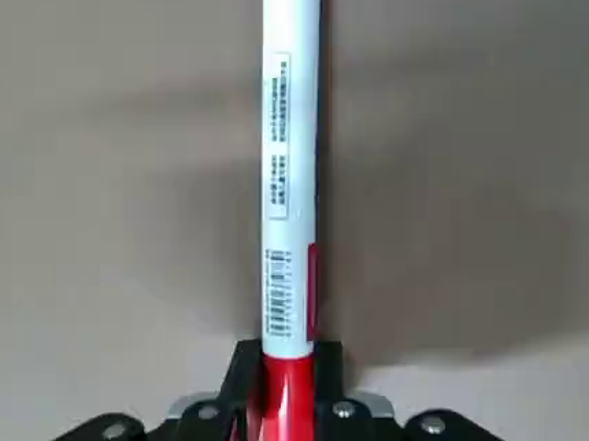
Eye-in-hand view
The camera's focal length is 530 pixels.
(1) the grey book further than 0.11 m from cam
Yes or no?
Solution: Not in frame.
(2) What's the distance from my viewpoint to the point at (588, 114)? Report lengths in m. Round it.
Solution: 0.13
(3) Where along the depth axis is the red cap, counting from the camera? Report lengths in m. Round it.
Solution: 0.14
